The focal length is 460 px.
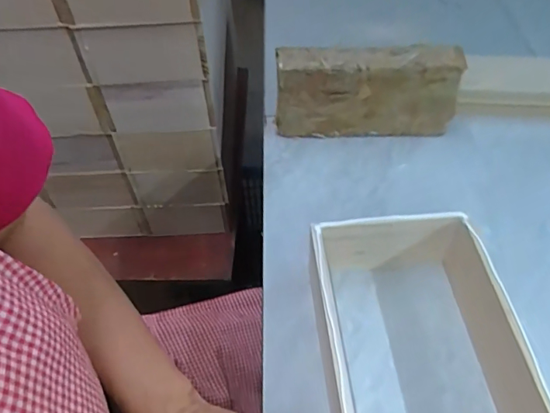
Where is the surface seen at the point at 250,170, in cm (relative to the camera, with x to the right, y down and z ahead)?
(-6.1, -9.1, 115.8)

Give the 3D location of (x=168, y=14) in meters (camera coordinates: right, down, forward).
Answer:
(-0.116, -0.210, 0.501)

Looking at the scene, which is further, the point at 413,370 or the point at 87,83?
the point at 87,83

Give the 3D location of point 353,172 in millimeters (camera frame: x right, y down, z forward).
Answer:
(93, -40, 543)

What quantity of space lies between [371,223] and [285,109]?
8.63 inches

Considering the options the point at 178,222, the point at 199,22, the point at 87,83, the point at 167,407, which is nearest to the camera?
the point at 167,407

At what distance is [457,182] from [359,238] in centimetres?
16.1

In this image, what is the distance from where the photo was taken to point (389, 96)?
0.535 meters

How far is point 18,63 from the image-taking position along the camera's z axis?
52.1 cm

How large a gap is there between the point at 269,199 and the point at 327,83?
14.7 centimetres

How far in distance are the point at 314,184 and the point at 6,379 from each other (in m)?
0.405

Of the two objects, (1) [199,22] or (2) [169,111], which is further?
(2) [169,111]

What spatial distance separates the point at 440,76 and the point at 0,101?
43.4 centimetres

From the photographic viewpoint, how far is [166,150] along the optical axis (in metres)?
0.645

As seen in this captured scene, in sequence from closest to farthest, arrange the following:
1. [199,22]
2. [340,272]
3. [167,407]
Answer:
[167,407] → [340,272] → [199,22]

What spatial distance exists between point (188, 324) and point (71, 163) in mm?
307

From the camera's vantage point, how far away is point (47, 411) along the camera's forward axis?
0.580ft

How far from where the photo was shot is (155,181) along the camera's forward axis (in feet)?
2.287

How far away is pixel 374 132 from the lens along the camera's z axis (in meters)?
0.578

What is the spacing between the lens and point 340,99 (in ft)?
1.754

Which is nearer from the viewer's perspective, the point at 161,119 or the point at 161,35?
the point at 161,35

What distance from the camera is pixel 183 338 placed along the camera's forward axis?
0.519 metres

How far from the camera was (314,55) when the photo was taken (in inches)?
20.67
